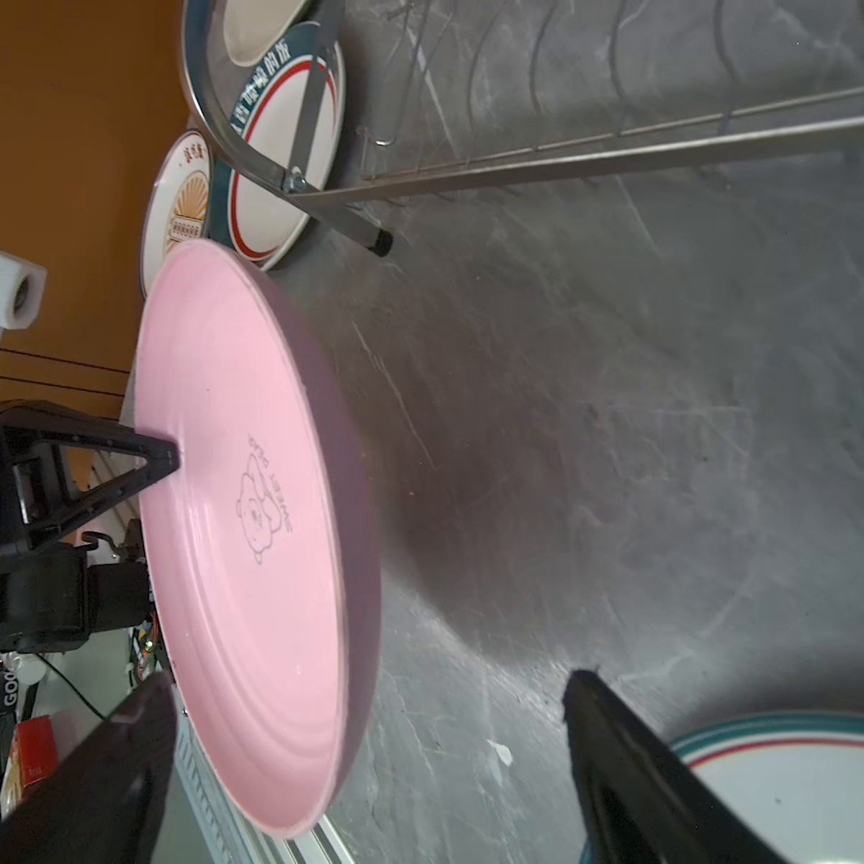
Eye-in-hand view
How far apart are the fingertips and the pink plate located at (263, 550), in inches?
4.8
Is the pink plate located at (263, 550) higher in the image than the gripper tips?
yes
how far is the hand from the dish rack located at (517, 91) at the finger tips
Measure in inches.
11.5
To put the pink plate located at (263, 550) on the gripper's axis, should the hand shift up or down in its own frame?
down
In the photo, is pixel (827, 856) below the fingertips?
yes
